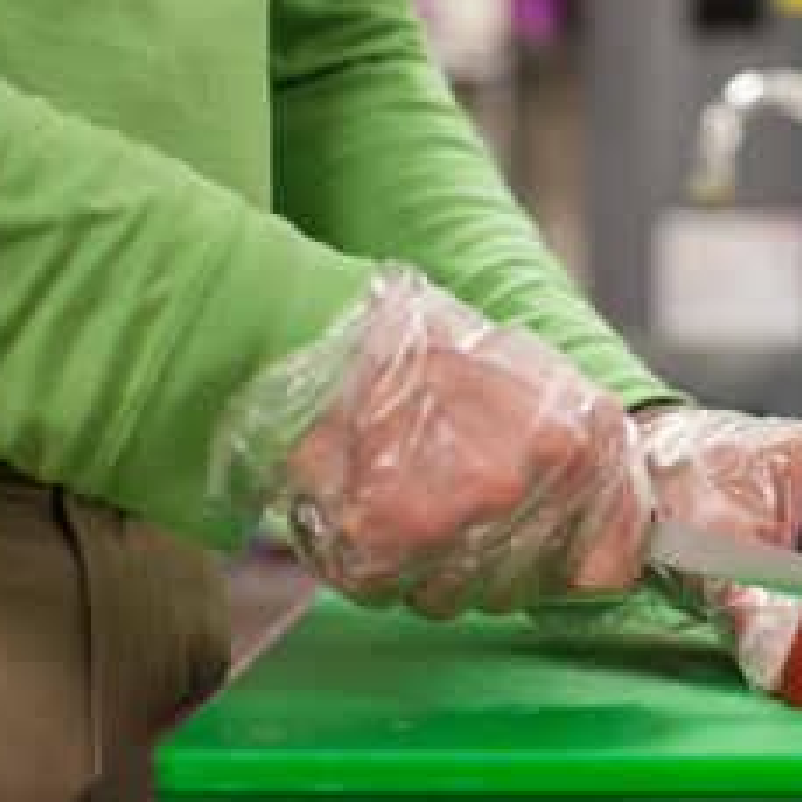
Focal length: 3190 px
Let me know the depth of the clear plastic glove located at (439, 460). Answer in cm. 109.1 cm
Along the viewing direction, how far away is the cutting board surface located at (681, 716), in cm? 115.5 cm
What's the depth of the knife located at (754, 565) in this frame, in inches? 46.0 in
